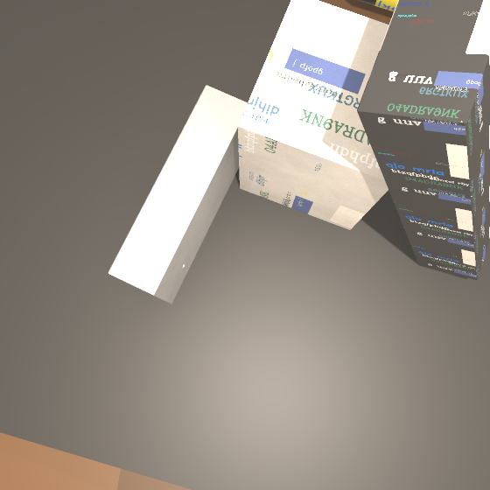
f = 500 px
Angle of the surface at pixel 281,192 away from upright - 0°
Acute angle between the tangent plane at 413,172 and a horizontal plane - 90°
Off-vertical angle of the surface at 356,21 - 90°
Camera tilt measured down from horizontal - 79°
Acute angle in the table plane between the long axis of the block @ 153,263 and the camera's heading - 25°
